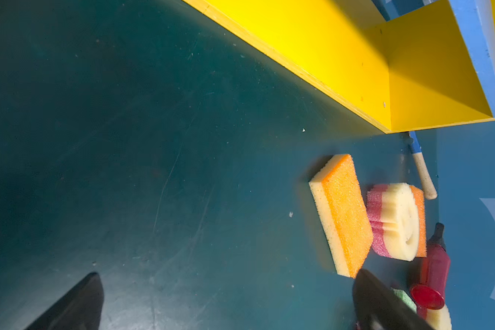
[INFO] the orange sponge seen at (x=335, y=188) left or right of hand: Right.
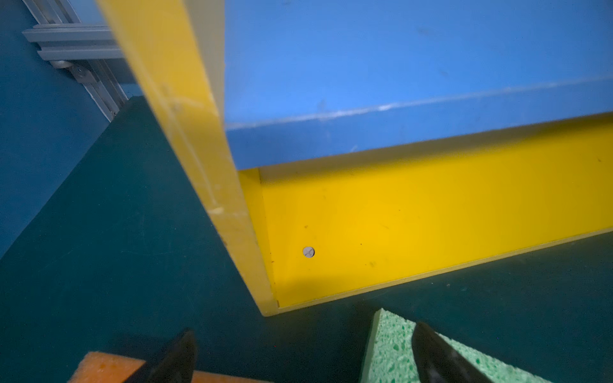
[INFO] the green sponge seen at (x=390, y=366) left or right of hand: Right.
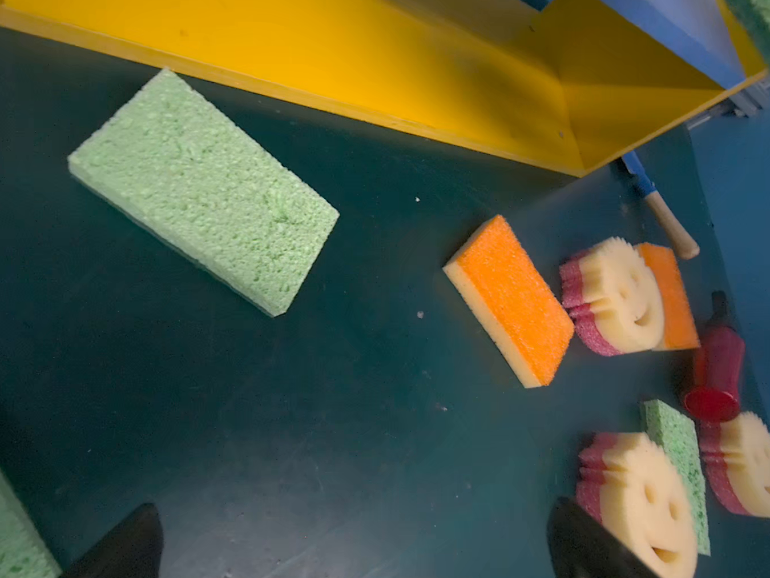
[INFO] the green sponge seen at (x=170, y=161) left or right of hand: Left.
